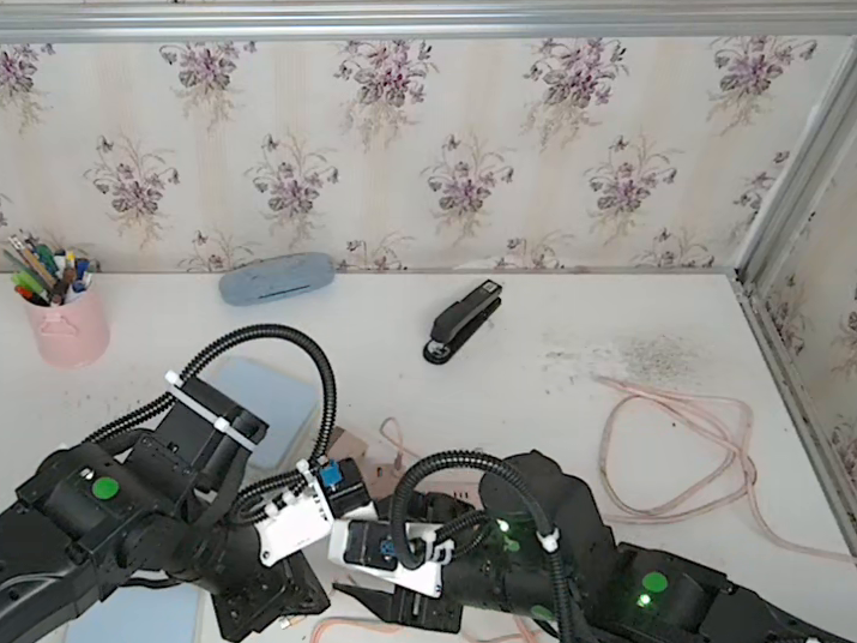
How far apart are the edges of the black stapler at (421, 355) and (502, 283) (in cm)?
14.9
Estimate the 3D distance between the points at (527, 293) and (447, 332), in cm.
18.4
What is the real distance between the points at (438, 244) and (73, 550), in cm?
84.7
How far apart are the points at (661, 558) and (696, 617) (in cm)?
4.8
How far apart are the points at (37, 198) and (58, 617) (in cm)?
79.6
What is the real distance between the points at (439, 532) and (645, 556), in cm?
14.0
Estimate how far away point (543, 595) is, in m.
0.601
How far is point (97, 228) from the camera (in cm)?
118.8
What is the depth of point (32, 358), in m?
1.116
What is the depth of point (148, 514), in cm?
51.1
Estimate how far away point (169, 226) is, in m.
1.194
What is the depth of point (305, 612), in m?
0.690
